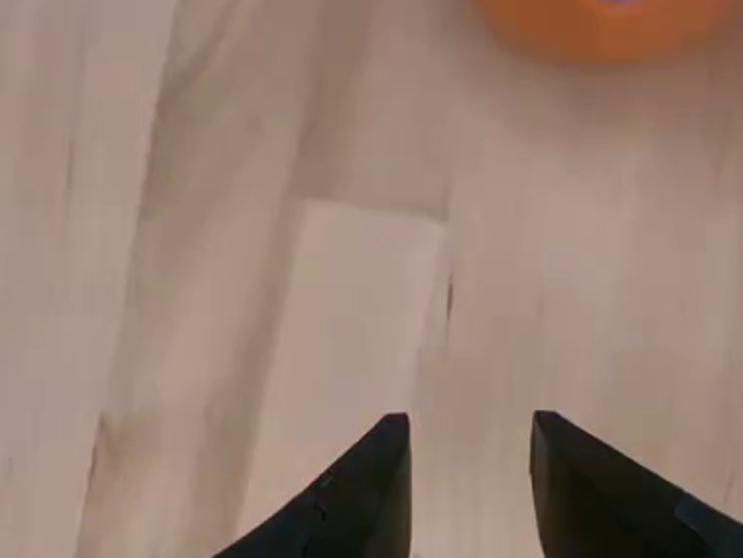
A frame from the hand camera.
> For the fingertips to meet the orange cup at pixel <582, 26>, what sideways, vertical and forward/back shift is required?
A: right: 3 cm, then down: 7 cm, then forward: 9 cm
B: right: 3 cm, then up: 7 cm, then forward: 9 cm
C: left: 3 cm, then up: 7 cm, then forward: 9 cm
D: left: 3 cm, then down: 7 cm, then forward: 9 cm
B
